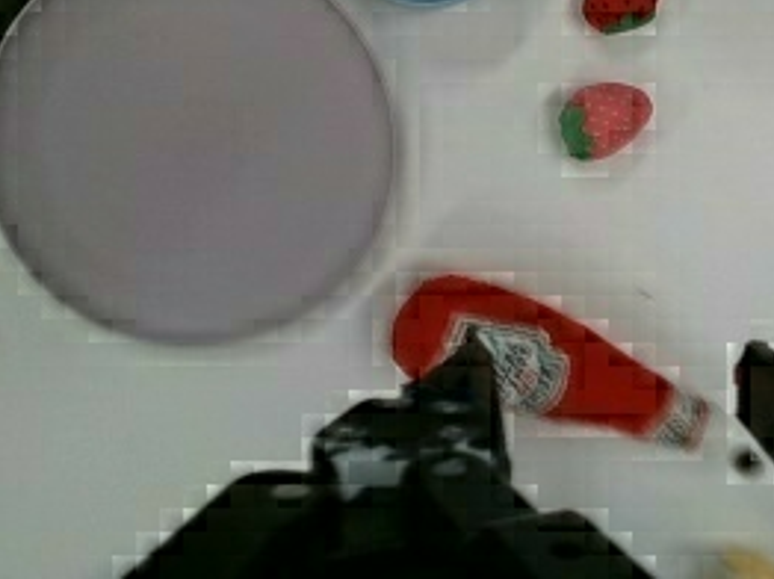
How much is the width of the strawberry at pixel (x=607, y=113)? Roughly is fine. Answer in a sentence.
I'd put it at 2 inches.
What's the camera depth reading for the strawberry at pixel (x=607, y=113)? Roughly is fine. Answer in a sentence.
It's roughly 22 inches from the lens.
